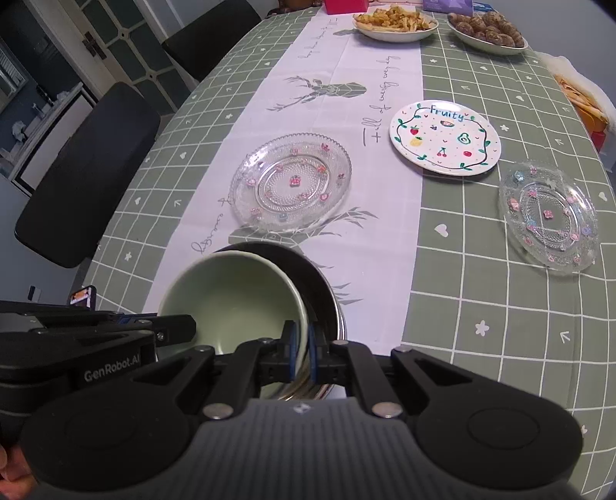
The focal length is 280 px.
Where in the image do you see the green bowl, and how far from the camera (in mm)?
(231, 292), 180 mm

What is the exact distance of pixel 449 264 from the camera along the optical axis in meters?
0.251

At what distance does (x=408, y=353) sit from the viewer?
0.280ft

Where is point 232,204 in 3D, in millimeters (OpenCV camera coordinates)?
(-89, -69, 350)

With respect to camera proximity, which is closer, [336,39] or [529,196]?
[529,196]

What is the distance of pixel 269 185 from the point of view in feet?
1.141

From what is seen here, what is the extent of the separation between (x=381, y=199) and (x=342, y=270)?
0.303ft

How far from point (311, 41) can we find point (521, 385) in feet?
2.401

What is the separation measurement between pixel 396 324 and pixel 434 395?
19.2 cm

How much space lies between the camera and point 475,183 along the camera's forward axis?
280 mm

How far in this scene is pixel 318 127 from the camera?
14.77 inches

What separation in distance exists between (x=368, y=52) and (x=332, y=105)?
0.202 m

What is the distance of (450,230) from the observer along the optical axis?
0.870 ft

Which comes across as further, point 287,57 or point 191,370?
point 287,57

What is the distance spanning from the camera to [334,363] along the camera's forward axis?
0.092 meters

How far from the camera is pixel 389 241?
10.91 inches

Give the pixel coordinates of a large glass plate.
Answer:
[290, 181]

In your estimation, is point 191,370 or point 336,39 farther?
point 336,39

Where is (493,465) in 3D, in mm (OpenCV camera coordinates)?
(34, 37, 33)

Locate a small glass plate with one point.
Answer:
(548, 215)
